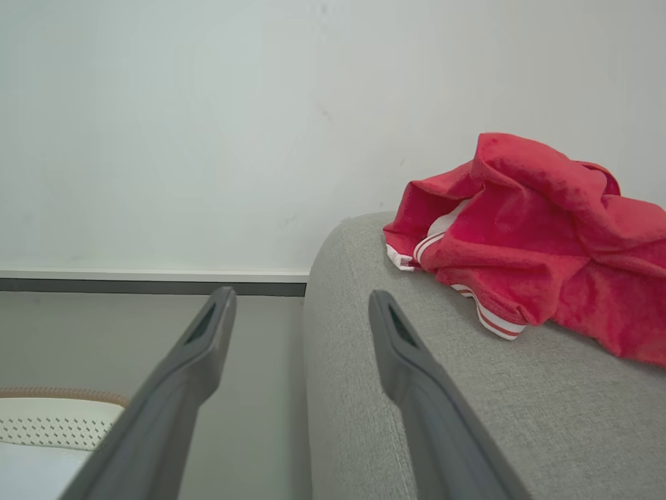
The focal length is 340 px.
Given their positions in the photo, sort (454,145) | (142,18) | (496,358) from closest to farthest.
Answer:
1. (496,358)
2. (142,18)
3. (454,145)

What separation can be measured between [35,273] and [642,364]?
40.64 inches

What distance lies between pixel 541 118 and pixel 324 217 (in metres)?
0.46

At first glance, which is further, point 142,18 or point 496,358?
point 142,18

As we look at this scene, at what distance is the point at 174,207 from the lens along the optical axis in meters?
0.70

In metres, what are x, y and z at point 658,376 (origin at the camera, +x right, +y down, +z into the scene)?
(0.220, 0.085, 0.229)

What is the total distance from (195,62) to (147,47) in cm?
8.1

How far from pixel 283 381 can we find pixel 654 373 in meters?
0.53

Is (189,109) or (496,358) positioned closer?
(496,358)

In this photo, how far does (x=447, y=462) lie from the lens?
59 millimetres

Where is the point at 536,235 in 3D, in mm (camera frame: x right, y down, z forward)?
(159, -11, 278)

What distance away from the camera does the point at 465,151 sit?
0.71 m

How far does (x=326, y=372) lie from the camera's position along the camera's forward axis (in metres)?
0.33

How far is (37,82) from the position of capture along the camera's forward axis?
21.89 inches

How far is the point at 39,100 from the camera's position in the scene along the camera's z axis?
0.57 m

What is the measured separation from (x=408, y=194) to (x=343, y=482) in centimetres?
27.2

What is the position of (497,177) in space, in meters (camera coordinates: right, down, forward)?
(0.122, -0.054, 0.268)

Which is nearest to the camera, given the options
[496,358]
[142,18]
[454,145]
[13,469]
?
[496,358]

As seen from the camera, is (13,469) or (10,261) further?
(10,261)

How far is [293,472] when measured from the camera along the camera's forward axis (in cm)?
47.9

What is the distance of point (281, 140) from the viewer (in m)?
0.66

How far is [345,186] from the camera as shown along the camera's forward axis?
28.32 inches

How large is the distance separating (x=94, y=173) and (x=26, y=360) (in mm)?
394
